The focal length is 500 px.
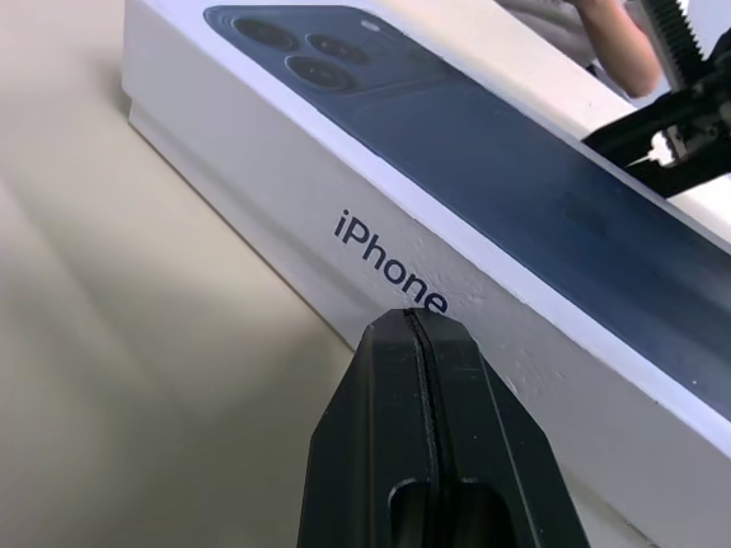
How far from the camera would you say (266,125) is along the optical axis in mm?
108

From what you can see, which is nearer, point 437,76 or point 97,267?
point 97,267

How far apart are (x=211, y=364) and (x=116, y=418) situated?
0.02m

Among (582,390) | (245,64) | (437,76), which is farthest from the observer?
(437,76)

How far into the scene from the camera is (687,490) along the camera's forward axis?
87mm

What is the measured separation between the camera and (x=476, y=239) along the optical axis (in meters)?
0.10

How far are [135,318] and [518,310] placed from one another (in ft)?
0.26

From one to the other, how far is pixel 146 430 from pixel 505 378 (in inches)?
2.70

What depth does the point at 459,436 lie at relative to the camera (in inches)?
2.41

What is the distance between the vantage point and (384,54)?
168mm

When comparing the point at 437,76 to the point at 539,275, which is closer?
the point at 539,275

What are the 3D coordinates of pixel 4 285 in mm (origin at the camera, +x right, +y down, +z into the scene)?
(-73, 2, 100)

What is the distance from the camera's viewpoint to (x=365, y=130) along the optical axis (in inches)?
4.49

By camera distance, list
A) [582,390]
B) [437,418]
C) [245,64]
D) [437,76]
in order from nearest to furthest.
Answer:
[437,418] → [582,390] → [245,64] → [437,76]

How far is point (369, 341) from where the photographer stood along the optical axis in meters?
0.08

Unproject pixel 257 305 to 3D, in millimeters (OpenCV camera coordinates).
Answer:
(-26, 8, 122)

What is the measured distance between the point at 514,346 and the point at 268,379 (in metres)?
0.05

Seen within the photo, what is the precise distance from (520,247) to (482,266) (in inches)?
0.64

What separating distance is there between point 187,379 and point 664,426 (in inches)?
3.51

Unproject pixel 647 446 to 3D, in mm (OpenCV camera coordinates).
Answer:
(49, 30, 86)

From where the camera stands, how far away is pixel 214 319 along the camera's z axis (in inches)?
4.52

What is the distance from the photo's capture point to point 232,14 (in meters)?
0.14

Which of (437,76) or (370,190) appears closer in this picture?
(370,190)
